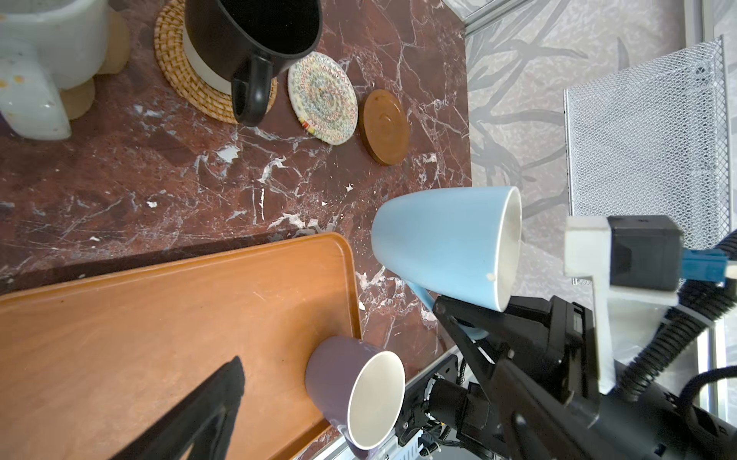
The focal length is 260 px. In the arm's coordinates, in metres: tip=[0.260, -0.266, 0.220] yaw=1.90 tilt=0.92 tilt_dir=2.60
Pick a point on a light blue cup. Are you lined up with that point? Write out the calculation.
Light blue cup: pixel (446, 235)
Going straight down, the gripper lands at: (207, 301)
Error right in the image: about 0.092 m
Error up in the image: about 0.052 m
Image right, in the arm's axes = (cos(yaw), sin(yaw)) = (cos(1.90), sin(1.90)) = (-0.323, 0.946)
Image up, in the arm's axes = (-sin(yaw), cos(yaw)) = (-0.946, -0.323)
Move = error right * image right + error up * image up = 0.092 * (-0.323, 0.946) + 0.052 * (-0.946, -0.323) = (-0.079, 0.070) m
Goal = tip + move = (0.260, -0.266) + (-0.079, 0.070) = (0.181, -0.196) m
Length of the move = sqrt((-0.079)^2 + 0.070^2) = 0.106 m
Lined up (within 0.02 m)? 0.106 >= 0.02, so no
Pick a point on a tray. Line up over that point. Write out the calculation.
Tray: pixel (111, 344)
Going straight down, the gripper lands at: (207, 301)
Error right in the image: about -0.062 m
Error up in the image: about -0.021 m
Image right, in the arm's axes = (cos(yaw), sin(yaw)) = (cos(1.90), sin(1.90)) = (-0.323, 0.946)
Image up, in the arm's axes = (-sin(yaw), cos(yaw)) = (-0.946, -0.323)
Move = error right * image right + error up * image up = -0.062 * (-0.323, 0.946) + (-0.021) * (-0.946, -0.323) = (0.040, -0.052) m
Goal = tip + move = (0.260, -0.266) + (0.040, -0.052) = (0.300, -0.318) m
Length of the move = sqrt(0.040^2 + (-0.052)^2) = 0.066 m
Lined up before moving (within 0.02 m)? 0.066 >= 0.02, so no
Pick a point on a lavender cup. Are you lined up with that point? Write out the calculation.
Lavender cup: pixel (354, 376)
Going straight down, the gripper lands at: (207, 301)
Error right in the image: about 0.109 m
Error up in the image: about -0.072 m
Image right, in the arm's axes = (cos(yaw), sin(yaw)) = (cos(1.90), sin(1.90)) = (-0.323, 0.946)
Image up, in the arm's axes = (-sin(yaw), cos(yaw)) = (-0.946, -0.323)
Move = error right * image right + error up * image up = 0.109 * (-0.323, 0.946) + (-0.072) * (-0.946, -0.323) = (0.033, 0.126) m
Goal = tip + move = (0.260, -0.266) + (0.033, 0.126) = (0.293, -0.140) m
Length of the move = sqrt(0.033^2 + 0.126^2) = 0.130 m
Lined up (within 0.02 m)? 0.130 >= 0.02, so no
